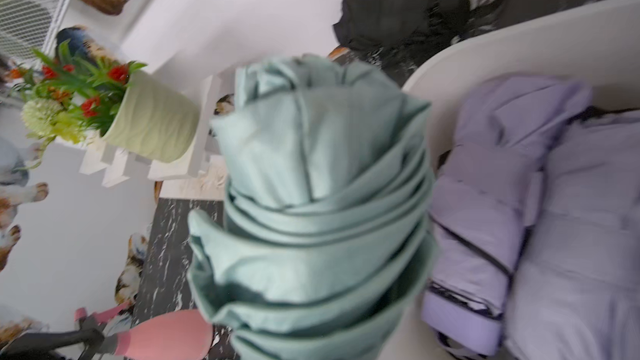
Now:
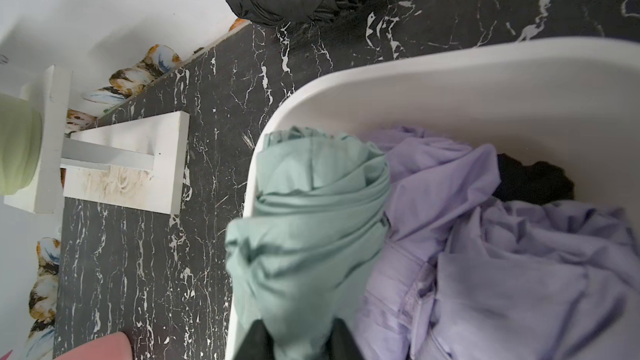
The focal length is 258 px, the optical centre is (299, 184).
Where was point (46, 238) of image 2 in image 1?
[137, 234]
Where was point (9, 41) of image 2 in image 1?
[162, 68]
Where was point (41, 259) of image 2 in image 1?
[130, 251]
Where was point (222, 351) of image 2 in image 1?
hidden
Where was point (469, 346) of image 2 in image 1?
[581, 200]
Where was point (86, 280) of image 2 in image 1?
[171, 267]
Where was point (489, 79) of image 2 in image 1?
[581, 29]
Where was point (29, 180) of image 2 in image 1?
[185, 151]
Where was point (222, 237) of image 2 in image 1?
hidden
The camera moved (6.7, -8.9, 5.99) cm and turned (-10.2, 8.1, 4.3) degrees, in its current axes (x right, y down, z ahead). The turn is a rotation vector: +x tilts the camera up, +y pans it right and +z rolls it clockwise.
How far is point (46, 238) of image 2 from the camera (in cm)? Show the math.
Match in image 1: (137, 234)
Lens distortion: small
Without the rotation = (137, 234) rotated by (10.2, -8.1, -4.3) degrees = (89, 205)
Disparity in x = 89 - 46 = 43 px
Pixels from centre = 89 - 299 = -210 px
Depth = (focal length * move right - pixels from centre * move ahead) / disparity = (258 * 6.7 - (-210) * 5.99) / 43 = (1728.6 - (-1257.9)) / 43 = 2986.5 / 43 = 69.5 cm
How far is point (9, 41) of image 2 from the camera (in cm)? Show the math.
Match in image 1: (162, 68)
Lens distortion: small, but non-square pixels can throw off triangulation
Depth by eye ~ 40.4 cm
